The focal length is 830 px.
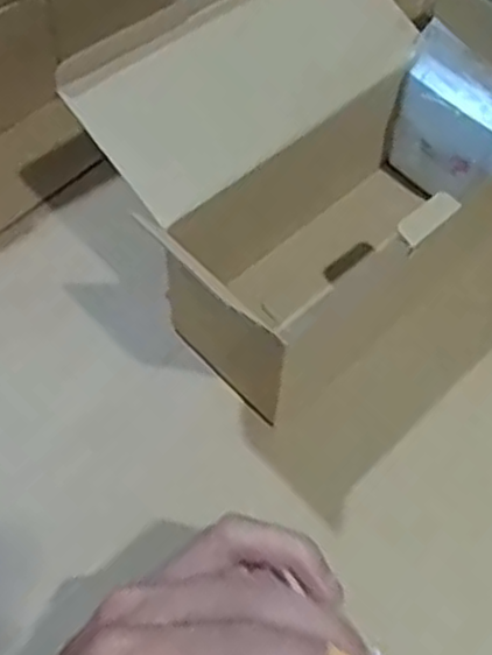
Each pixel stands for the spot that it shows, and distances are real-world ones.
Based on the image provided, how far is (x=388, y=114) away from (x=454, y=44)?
0.061 meters

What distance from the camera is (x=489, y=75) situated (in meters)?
0.468

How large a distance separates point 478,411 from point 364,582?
4.50 inches

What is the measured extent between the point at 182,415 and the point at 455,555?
0.543 feet

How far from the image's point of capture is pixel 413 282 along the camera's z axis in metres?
0.508

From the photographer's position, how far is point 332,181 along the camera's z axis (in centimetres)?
53.1

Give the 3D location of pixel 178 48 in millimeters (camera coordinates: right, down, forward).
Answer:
(-38, -156, 454)

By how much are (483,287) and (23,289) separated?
28.6cm

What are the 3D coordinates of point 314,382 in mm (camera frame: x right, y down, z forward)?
(40, 31, 483)

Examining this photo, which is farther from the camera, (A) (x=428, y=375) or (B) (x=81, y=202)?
(B) (x=81, y=202)

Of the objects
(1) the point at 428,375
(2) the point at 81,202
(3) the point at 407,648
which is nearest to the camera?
(3) the point at 407,648

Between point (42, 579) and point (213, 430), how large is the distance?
11.3cm

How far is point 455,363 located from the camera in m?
0.489

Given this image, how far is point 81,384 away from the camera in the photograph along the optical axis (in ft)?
1.659

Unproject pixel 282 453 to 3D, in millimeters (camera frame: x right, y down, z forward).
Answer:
(21, 69, 467)

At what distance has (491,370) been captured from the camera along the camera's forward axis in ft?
1.603

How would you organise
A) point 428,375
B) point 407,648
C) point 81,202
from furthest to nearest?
point 81,202 → point 428,375 → point 407,648

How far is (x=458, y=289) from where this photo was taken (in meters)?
0.514

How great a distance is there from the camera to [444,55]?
48.0 centimetres

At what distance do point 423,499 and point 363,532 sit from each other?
0.124 feet

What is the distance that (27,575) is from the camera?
0.448 m

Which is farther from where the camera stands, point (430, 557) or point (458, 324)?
point (458, 324)
